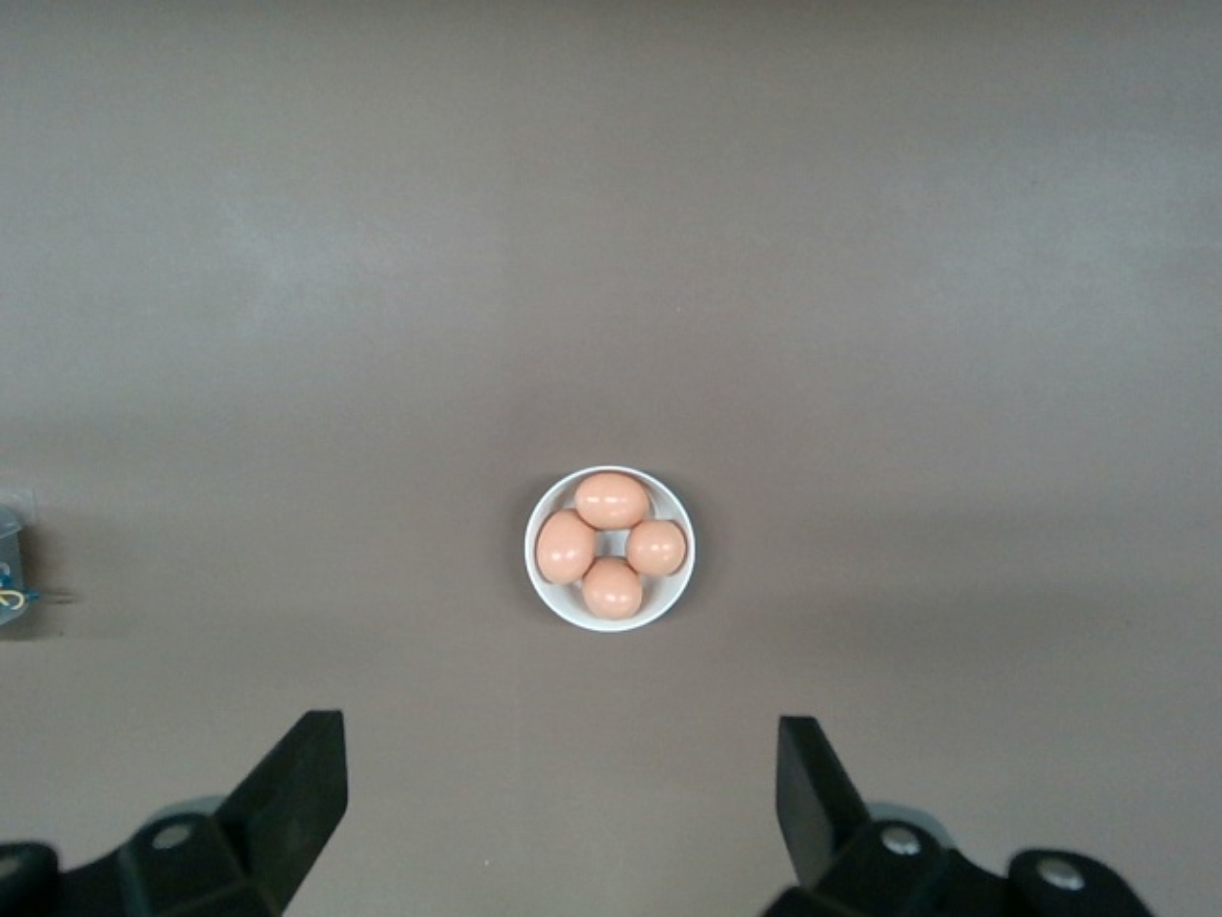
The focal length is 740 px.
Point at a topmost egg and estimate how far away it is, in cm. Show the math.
Pixel: (613, 501)
Edges: (575, 500), (648, 500)
Span in pixels = 648 - 575 = 73 px
Physical span ≈ 5.1 cm
Depth = focal length × physical span / span in pixels = 740 × 5.1 / 73 = 51.7 cm
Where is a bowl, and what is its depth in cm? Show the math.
Pixel: (663, 591)
Edges: (526, 549), (694, 549)
Span in pixels = 694 - 526 = 168 px
Physical span ≈ 12.1 cm
Depth = focal length × physical span / span in pixels = 740 × 12.1 / 168 = 53.3 cm
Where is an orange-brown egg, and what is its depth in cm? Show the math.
Pixel: (566, 539)
Edges: (566, 511), (566, 583)
Span in pixels = 583 - 511 = 72 px
Physical span ≈ 5.1 cm
Depth = focal length × physical span / span in pixels = 740 × 5.1 / 72 = 52.4 cm
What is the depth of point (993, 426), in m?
0.555
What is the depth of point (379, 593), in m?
0.579
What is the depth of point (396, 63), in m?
0.529
